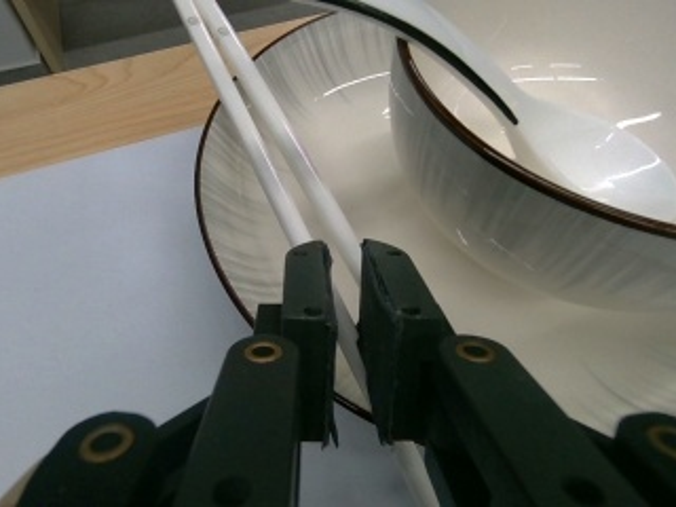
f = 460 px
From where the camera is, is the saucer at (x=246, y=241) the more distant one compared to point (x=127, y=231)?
no
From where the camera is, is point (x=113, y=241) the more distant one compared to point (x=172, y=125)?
no
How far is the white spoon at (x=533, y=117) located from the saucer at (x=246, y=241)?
3.4 inches
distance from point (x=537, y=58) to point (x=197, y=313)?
5.1 inches
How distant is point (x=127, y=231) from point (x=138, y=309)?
1.3 inches
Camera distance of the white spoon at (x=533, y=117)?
5.1 inches
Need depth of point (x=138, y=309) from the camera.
5.7 inches
